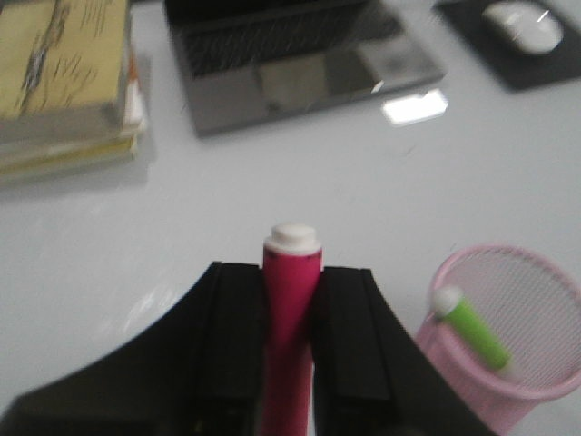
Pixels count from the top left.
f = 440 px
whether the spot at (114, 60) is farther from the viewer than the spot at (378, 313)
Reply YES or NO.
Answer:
YES
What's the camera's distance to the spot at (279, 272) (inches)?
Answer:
It's roughly 4.2 inches from the lens.
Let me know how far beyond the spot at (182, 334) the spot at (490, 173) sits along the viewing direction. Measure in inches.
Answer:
Just about 14.4 inches.
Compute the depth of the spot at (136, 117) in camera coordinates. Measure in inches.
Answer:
Looks like 17.8 inches.
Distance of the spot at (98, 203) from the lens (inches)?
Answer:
About 16.8 inches.
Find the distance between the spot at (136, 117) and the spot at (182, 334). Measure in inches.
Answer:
Straight line: 16.0 inches.
